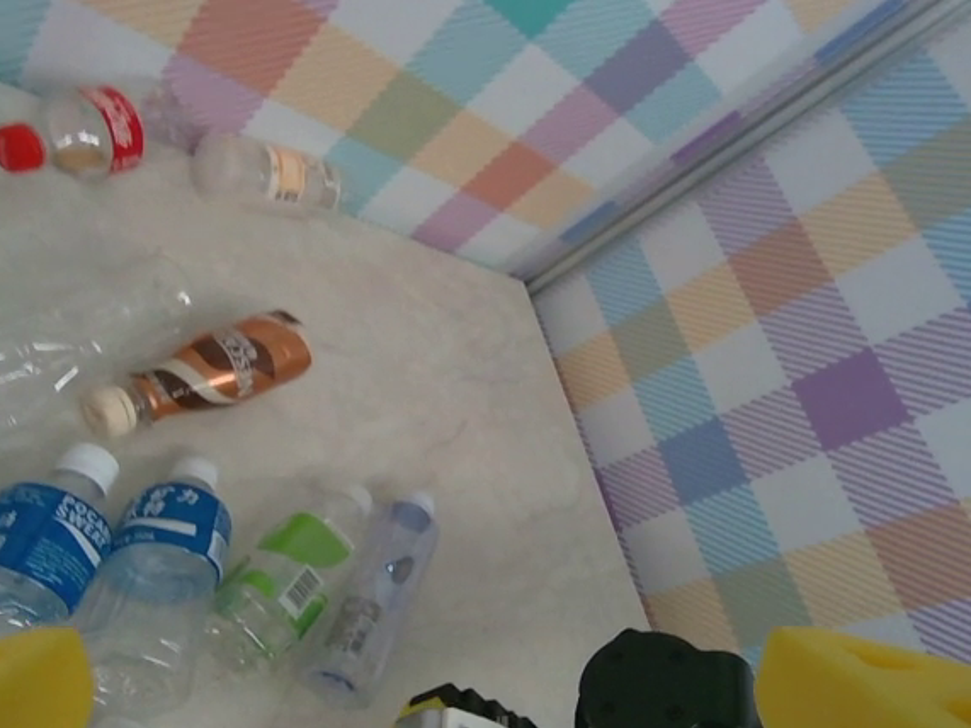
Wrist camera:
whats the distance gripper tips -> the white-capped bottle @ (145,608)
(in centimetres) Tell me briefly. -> The fingertips are 28.3 centimeters from the white-capped bottle @ (145,608).
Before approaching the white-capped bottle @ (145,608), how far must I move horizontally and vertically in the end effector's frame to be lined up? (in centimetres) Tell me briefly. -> The gripper should go 13.6 centimeters left and 16.2 centimeters down.
